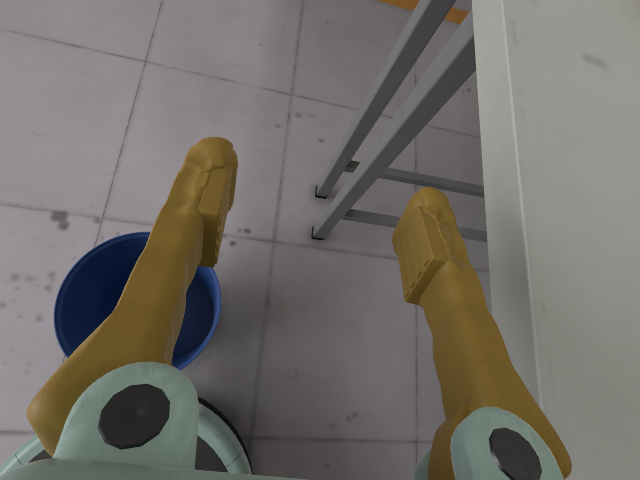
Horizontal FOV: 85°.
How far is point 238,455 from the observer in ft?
1.943

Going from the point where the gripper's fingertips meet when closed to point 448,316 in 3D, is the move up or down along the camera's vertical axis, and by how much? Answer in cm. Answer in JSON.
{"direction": "down", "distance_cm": 3.7}

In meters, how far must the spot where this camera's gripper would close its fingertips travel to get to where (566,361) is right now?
0.122

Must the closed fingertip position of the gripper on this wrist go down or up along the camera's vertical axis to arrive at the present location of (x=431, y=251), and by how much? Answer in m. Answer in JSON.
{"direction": "down", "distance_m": 0.019}

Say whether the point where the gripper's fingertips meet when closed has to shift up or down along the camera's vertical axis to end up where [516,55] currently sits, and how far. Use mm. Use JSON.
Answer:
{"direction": "up", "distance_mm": 84}

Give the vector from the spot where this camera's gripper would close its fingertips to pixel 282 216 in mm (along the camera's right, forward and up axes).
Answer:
(-101, 793, 47)

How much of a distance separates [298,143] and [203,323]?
21.62 inches

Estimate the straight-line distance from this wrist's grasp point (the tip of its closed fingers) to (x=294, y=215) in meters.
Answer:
0.806

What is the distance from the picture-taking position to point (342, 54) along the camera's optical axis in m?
1.122

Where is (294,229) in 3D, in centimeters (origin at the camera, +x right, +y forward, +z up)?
(-6.8, 92.6, 2.8)

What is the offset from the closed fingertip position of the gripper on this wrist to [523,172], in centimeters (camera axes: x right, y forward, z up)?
(9.7, 3.2, 1.6)

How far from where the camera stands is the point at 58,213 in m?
0.802

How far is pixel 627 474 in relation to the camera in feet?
0.451

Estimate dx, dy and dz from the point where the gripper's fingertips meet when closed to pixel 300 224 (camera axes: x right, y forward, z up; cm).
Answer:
(-5.3, 79.9, 2.6)

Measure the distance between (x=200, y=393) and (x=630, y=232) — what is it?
80.9 centimetres

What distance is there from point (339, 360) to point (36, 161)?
867mm

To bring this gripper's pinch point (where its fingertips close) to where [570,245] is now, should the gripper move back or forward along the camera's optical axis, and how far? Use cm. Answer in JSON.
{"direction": "forward", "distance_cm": 2.7}

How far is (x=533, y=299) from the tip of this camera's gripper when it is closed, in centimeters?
10.1

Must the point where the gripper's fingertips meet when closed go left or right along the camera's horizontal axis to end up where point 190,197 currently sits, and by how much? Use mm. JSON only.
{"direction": "left", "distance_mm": 37}

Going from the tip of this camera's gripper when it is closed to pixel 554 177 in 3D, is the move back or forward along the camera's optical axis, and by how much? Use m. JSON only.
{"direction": "forward", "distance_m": 0.036}
